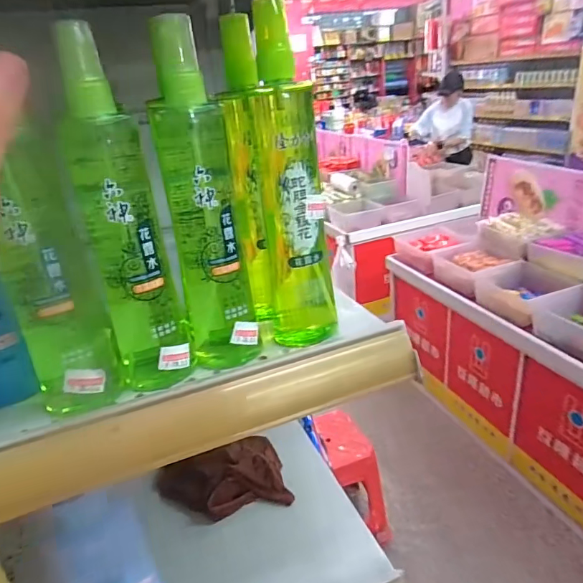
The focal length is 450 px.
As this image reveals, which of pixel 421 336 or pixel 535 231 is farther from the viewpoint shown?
pixel 421 336

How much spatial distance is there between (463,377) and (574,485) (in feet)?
2.049

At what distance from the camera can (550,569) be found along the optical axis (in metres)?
1.715

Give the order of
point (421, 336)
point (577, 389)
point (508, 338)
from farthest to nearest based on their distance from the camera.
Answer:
point (421, 336) > point (508, 338) > point (577, 389)

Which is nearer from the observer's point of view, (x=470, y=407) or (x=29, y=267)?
(x=29, y=267)

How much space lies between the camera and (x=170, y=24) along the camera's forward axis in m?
0.246

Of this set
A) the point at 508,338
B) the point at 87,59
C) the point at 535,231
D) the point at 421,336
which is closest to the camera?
the point at 87,59

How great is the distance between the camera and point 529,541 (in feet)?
5.988

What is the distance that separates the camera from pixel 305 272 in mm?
311

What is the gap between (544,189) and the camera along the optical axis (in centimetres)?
225.5

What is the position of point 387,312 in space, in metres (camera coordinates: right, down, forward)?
(0.585, 0.126, 2.764)

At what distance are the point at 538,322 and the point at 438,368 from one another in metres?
0.754

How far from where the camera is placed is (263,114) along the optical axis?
279 mm

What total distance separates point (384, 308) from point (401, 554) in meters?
1.399

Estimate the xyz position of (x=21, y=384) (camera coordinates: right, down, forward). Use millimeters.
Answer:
(-176, 60, 297)

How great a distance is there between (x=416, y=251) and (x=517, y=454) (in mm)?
1061

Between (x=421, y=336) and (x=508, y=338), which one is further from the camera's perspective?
(x=421, y=336)

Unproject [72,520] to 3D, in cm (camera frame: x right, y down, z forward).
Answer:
(-15.7, 16.5, 32.7)

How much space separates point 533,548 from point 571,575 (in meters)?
0.143

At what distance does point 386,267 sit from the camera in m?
2.645

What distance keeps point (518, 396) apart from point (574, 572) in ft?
2.134

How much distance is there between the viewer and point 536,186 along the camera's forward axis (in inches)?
88.78

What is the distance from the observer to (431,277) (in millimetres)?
2275
